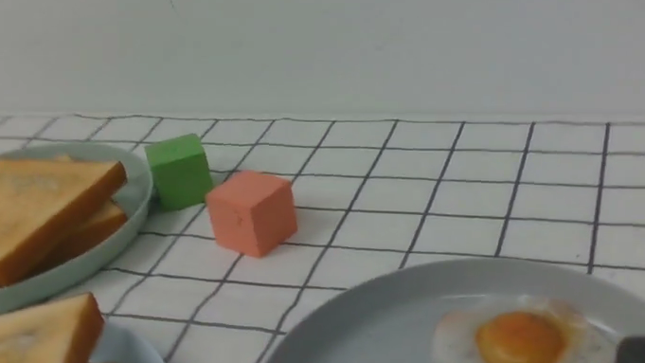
From where this photo was taken, how far away is the spot at (429, 254)? Answer in a sentence.
Answer: The depth is 18.4 in.
Of the spot at (517, 81) and the spot at (604, 297), which sits deeper in the scene? Tell me briefly.
Answer: Looks like the spot at (517, 81).
What's the depth of the spot at (23, 130) in this frame? Answer in a sentence.
Answer: I'd say 27.9 in.
Say the depth of the spot at (493, 263). Answer in a sentence.
Answer: I'd say 16.4 in.
Range to the spot at (234, 124)? Answer in a sentence.
Answer: Its depth is about 25.8 in.
How far does the spot at (626, 73) sit from the spot at (23, 130)? Tell me briefly.
Answer: Somewhere around 18.4 in.
